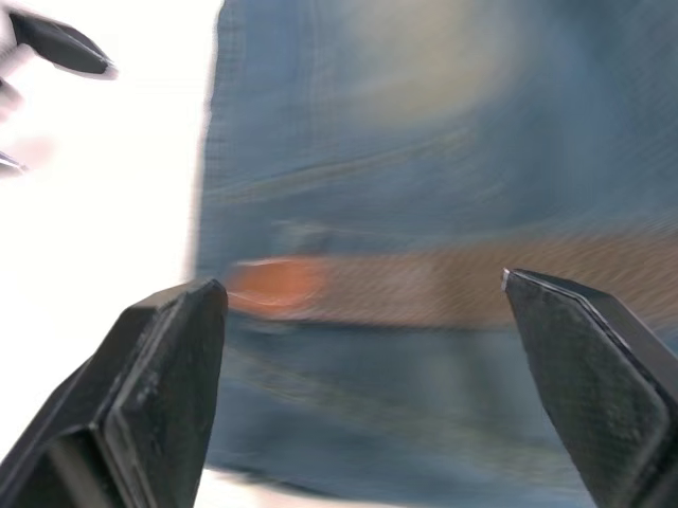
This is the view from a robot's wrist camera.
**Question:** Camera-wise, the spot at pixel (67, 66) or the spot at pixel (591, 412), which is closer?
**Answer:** The spot at pixel (591, 412).

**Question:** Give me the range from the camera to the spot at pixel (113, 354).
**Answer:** Around 6.3 cm.

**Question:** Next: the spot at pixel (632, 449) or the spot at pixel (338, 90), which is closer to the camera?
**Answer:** The spot at pixel (632, 449).

